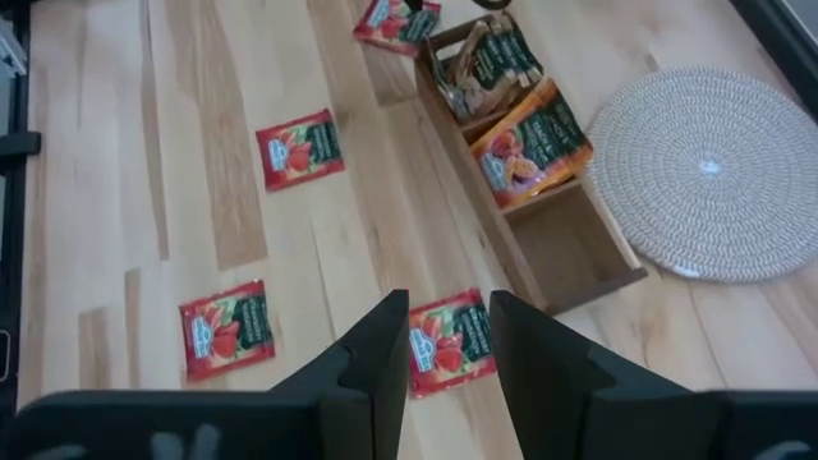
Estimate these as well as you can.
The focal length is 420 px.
Suppose a robot labels objects in order along a horizontal pass, and the round white woven disc gets an earlier label than the red sachet located at x=450, y=331. Did it start at the right or left?

right

Seen from the wrist camera, if the arm fetches the round white woven disc and brings it back to the gripper's starting point, is the trip back a move to the left?

yes

